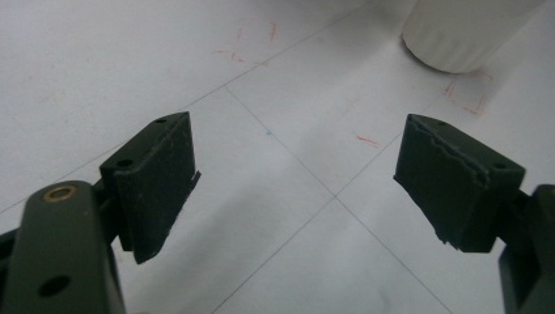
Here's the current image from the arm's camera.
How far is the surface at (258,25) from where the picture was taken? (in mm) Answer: It's about 202mm away.
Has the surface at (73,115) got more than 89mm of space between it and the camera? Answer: yes
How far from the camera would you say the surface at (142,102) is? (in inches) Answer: About 6.4in.
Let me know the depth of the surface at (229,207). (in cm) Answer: Maybe 13.9cm.
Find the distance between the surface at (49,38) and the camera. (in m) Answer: Looks like 0.175m.
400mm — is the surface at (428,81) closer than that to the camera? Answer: yes
